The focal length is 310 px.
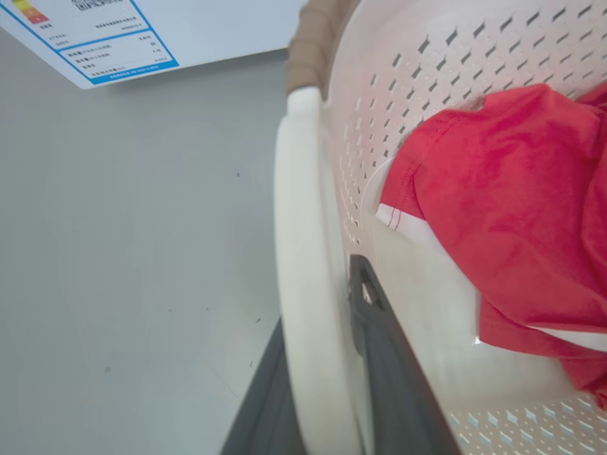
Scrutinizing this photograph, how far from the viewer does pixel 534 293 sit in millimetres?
177

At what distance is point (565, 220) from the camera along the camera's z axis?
0.18 metres

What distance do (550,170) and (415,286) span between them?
12.0cm

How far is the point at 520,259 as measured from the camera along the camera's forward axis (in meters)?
0.18

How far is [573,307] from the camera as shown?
6.58 inches

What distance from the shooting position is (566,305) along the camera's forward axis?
16.9 cm

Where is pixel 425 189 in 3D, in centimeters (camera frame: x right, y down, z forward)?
(7.8, -2.5, 19.1)

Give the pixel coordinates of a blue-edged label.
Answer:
(129,31)

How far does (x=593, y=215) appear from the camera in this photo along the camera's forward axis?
17.4 centimetres

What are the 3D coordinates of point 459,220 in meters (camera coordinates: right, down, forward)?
(0.101, -0.005, 0.190)

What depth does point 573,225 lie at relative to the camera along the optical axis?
0.18 meters

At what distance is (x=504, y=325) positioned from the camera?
0.18 metres
